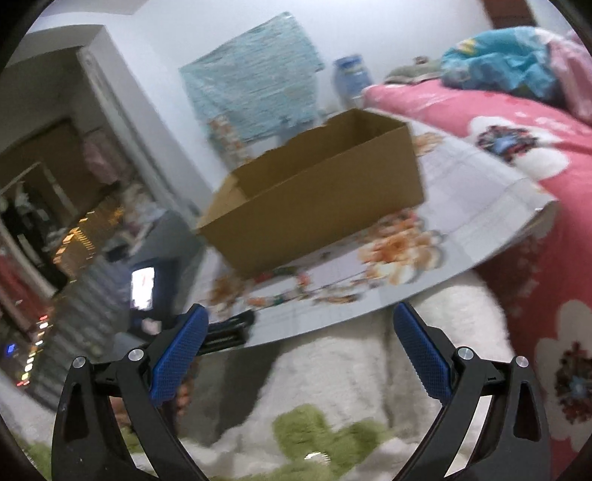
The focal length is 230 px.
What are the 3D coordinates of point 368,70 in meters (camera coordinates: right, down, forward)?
(0.661, -1.588, 1.649)

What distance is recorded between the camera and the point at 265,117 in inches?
79.97

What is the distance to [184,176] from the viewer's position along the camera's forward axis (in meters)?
1.797

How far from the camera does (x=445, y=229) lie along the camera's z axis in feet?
0.749

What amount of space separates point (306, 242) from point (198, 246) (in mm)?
1651

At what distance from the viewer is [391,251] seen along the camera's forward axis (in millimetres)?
251

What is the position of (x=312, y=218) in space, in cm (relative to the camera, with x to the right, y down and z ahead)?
(2.0, -2.8, 28.6)

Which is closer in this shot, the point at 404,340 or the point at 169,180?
the point at 404,340

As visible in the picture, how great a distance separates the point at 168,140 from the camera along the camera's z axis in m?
1.593

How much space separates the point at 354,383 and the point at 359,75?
2160 mm

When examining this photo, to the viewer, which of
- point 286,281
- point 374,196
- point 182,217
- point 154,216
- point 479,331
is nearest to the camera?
point 479,331

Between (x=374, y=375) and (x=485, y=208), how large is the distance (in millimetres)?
224

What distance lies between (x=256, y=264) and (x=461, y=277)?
26.6 centimetres

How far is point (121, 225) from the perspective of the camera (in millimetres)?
2044

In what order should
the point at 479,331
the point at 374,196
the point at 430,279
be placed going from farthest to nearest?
the point at 374,196 > the point at 430,279 > the point at 479,331

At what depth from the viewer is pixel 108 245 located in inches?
78.04

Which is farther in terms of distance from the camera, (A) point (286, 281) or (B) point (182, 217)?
(B) point (182, 217)

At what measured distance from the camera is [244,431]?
0.202 metres

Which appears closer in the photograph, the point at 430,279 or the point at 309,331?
the point at 430,279

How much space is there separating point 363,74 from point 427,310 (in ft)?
6.954

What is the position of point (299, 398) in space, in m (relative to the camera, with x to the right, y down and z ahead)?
(0.003, 0.165, 0.201)

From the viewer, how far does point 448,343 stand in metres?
0.068

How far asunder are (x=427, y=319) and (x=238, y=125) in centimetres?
235.2
